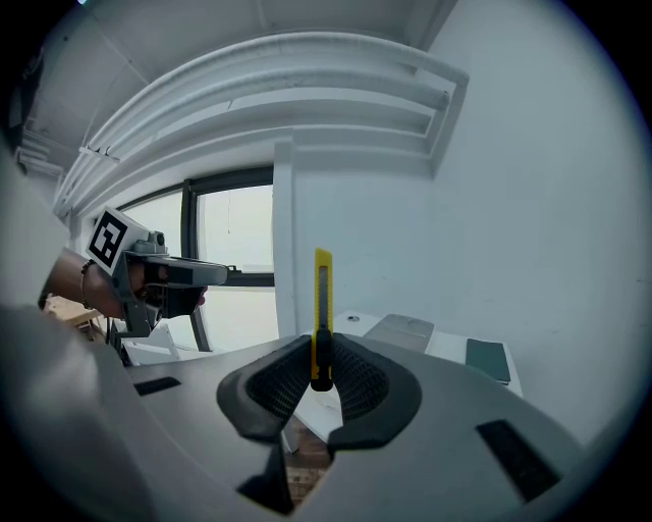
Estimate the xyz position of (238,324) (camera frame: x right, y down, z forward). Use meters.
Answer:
(-0.775, 0.591, 1.196)

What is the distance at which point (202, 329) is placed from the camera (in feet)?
3.804

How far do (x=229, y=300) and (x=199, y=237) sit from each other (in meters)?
0.629

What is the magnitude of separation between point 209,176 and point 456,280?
6.383 ft

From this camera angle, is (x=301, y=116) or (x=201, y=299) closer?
(x=201, y=299)

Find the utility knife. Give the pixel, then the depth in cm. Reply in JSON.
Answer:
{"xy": [322, 295], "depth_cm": 11.1}

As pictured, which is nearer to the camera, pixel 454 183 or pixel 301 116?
pixel 454 183

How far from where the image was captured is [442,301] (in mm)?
810

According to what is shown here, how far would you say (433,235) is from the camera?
2.892ft

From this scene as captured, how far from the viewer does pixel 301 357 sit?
0.092m

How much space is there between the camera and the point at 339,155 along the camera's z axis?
844 mm

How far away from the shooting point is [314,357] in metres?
0.100

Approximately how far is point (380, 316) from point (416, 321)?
1.323 ft

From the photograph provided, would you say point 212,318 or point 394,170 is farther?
point 212,318

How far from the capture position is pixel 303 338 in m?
0.103

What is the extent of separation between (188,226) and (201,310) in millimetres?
772

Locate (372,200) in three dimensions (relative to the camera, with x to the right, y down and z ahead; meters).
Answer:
(0.275, -0.346, 0.866)

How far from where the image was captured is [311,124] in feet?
2.694
